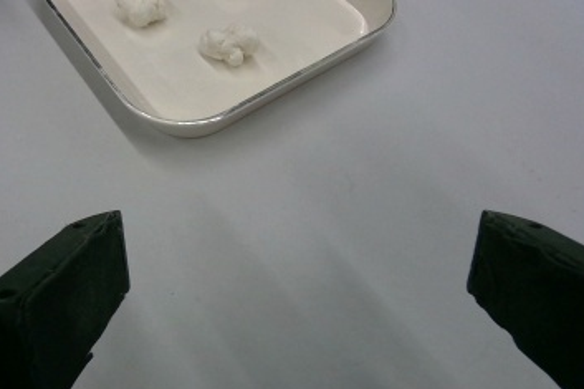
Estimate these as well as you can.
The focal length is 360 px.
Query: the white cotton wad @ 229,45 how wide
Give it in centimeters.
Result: 2.5
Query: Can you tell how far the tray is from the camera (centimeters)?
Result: 16.5
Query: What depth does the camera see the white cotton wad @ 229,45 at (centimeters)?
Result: 16.6
